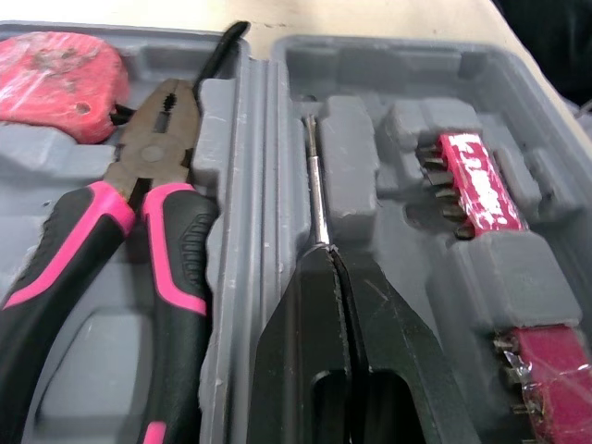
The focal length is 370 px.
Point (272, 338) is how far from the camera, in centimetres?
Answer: That's 6.7 cm.
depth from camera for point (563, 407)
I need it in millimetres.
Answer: It's roughly 89 mm from the lens.
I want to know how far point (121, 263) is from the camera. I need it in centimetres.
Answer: Point (121, 263) sits about 11.5 cm away.
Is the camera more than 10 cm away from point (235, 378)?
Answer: no
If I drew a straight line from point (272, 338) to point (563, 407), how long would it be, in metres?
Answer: That's roughly 0.078 m.
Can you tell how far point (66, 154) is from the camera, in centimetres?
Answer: 12.7 cm, roughly.
